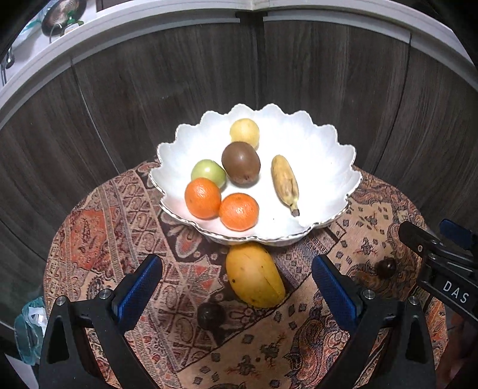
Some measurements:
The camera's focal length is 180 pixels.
Question: First claim: the speckled yellow fruit at (253, 274) is not nearer the camera than the green fruit at (208, 169). Second claim: the green fruit at (208, 169) is not nearer the camera than the speckled yellow fruit at (253, 274). Which is accurate, the second claim or the first claim?
Answer: The second claim

Question: Is the claim 'the white scalloped plate at (321, 164) is not on the left side of the photo' correct?
Answer: Yes

Question: If depth is the z coordinate along the optical axis, pointing away from the lens, is the depth of the speckled yellow fruit at (253, 274) lower than that of the brown fruit at (241, 162)?
Answer: Yes

Question: Suppose the planner mirrors the frame horizontally. Which side, left or right, holds the white scalloped plate at (321, 164)?
Answer: Left

